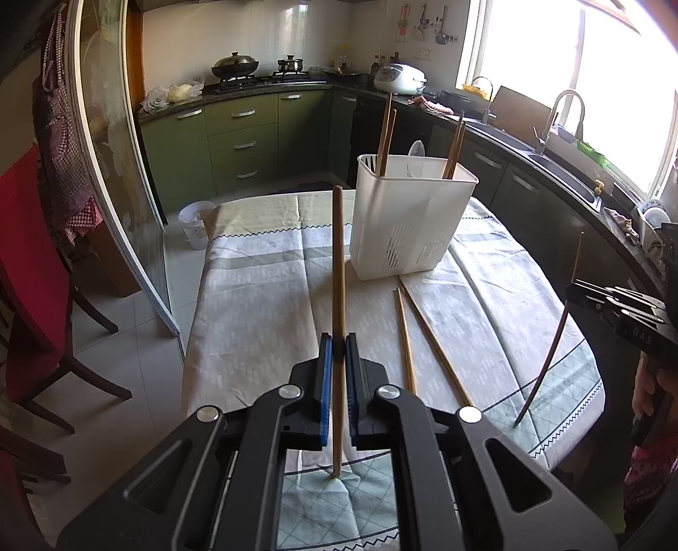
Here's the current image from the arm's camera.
Q: Pick the farther one: the spot at (529, 251) or the spot at (249, 288). Reply in plain English.
A: The spot at (529, 251) sits farther back.
Q: The spot at (305, 190) and the spot at (410, 157): distance, in centimeters? Reply in plain English.
A: Roughly 161.9 centimeters in a straight line.
Q: From this vantage point, how far off is the spot at (443, 393), in centimeters? Reply in plain English.
A: Depth: 25.2 centimeters.
Q: How much distance lies between the spot at (529, 251) and the spot at (249, 288), point to point, in centimeters? Reply in plain English.
A: About 99.3 centimeters, straight-line.
